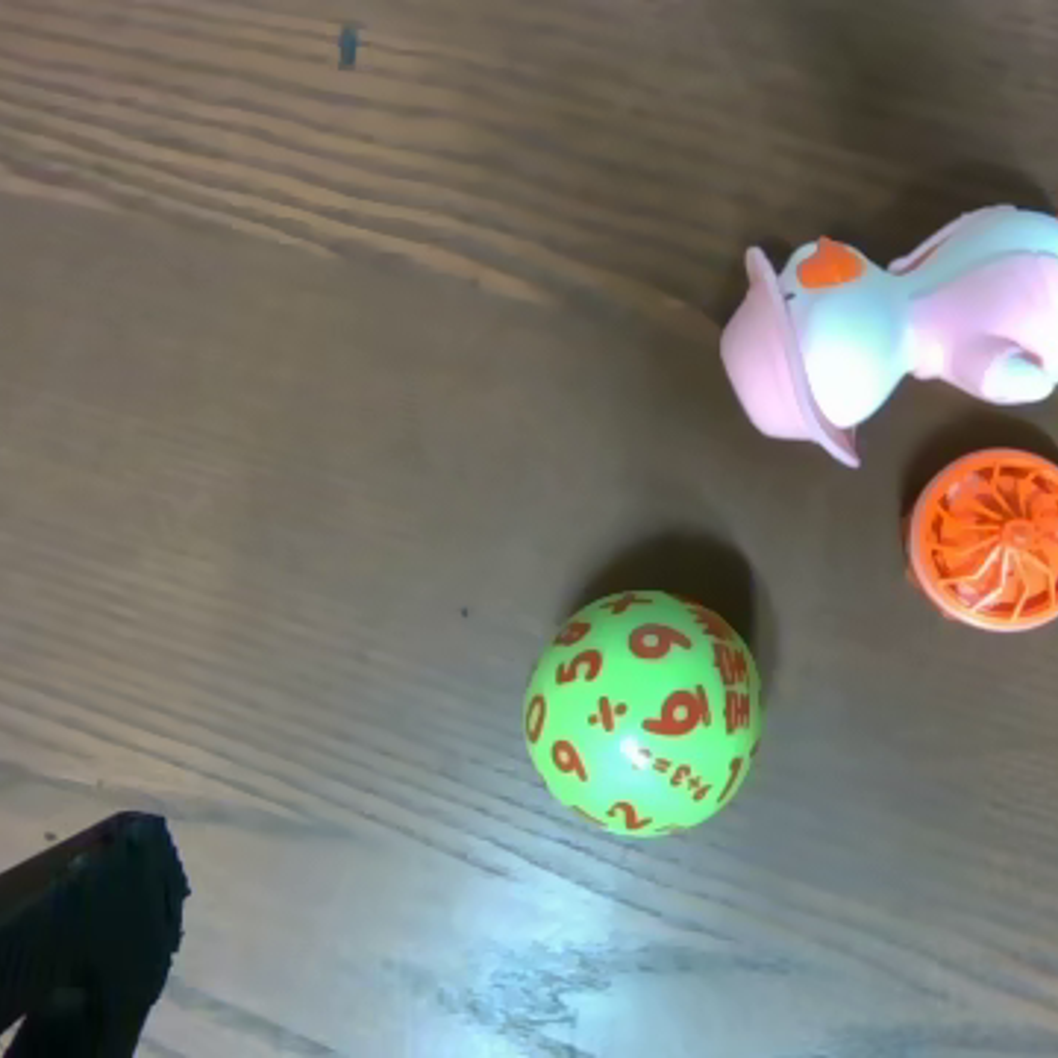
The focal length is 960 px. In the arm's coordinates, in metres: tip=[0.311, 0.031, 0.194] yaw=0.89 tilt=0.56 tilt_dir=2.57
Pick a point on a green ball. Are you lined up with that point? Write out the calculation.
Green ball: at (645, 709)
Going straight down, the gripper lands at: (648, 722)
Gap right in the picture ≈ -0.001 m
Gap up in the picture ≈ 0.003 m
Picture right, in the arm's axes = (cos(yaw), sin(yaw)) = (cos(0.89), sin(0.89)) = (0.629, 0.777)
Picture up, in the arm's axes = (-sin(yaw), cos(yaw)) = (-0.777, 0.629)
Move = gap right × picture right + gap up × picture up = -0.001 × (0.629, 0.777) + 0.003 × (-0.777, 0.629) = (-0.003, 0.001) m
New position = tip + move = (0.311, 0.031) + (-0.003, 0.001) = (0.308, 0.032) m
Length of the move = √((-0.003)² + 0.001²) = 0.003 m
Lined up (within 0.02 m)? 0.003 < 0.02, so yes
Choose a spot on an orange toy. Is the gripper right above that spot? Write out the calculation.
Orange toy: at (1003, 524)
Going straight down, the gripper lands at: (648, 722)
Gap right in the picture ≈ 0.099 m
Gap up in the picture ≈ 0.053 m
Picture right, in the arm's axes = (cos(yaw), sin(yaw)) = (cos(0.89), sin(0.89)) = (0.629, 0.777)
Picture up, in the arm's axes = (-sin(yaw), cos(yaw)) = (-0.777, 0.629)
Move = gap right × picture right + gap up × picture up = 0.099 × (0.629, 0.777) + 0.053 × (-0.777, 0.629) = (0.021, 0.110) m
New position = tip + move = (0.311, 0.031) + (0.021, 0.110) = (0.332, 0.141) m
Length of the move = √(0.021² + 0.110²) = 0.112 m
Lined up (within 0.02 m)? 0.112 ≥ 0.02, so no
